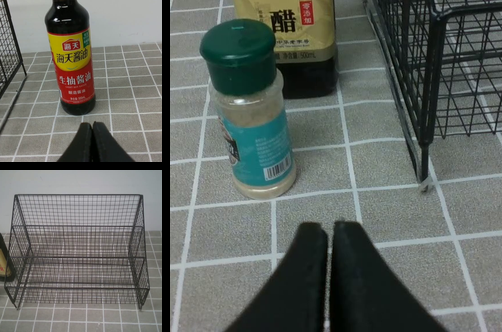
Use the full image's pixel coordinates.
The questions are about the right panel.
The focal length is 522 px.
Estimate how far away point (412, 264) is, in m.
0.26
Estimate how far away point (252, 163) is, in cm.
28.2
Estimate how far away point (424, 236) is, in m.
0.28
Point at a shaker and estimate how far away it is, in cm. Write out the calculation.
Pixel: (249, 111)
Opposite edges: (219, 117), (283, 100)
Size in pixels = sqrt((283 - 219)**2 + (117 - 100)**2) = 66 px
Actual size ~ 3.4 cm
Depth = focal length * actual size / size in pixels = 522 * 3.4 / 66 = 26.9 cm
